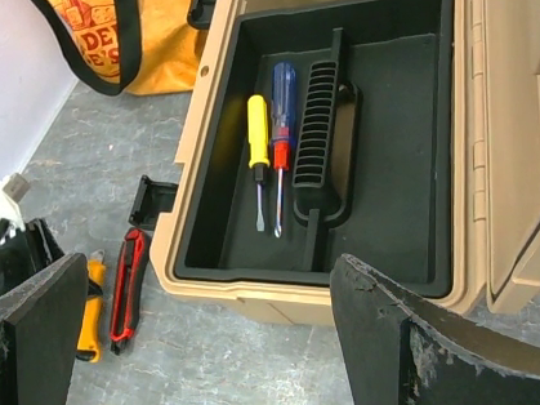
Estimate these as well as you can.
Input: Before grasping the red-blue screwdriver at pixel (284,101), does the gripper need to go left?
Output: No.
Input: From fingertips to the yellow-handled screwdriver at pixel (258,114), what's the distance? Reply in plain English.
Output: 14 inches in a straight line.
Input: What's the approach distance from the fingertips to the red-blue screwdriver at pixel (284,101)? Reply in plain English.
Output: 12 inches along the approach axis.
